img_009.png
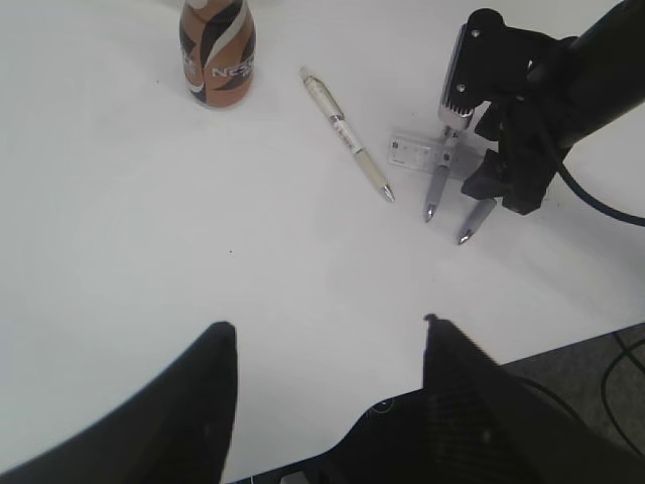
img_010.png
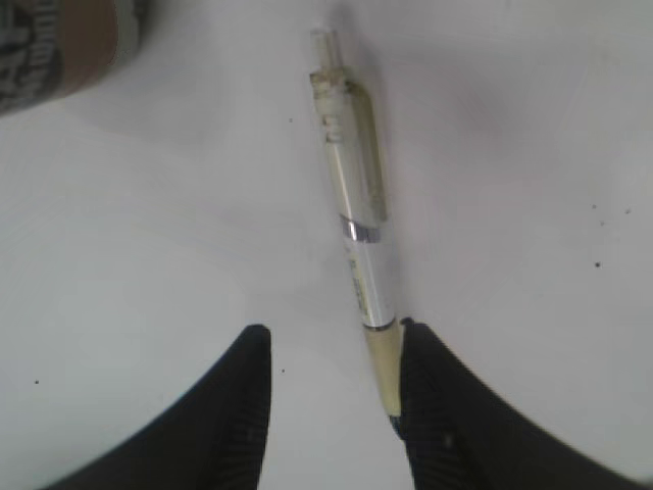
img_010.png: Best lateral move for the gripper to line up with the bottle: left.
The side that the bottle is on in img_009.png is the left.
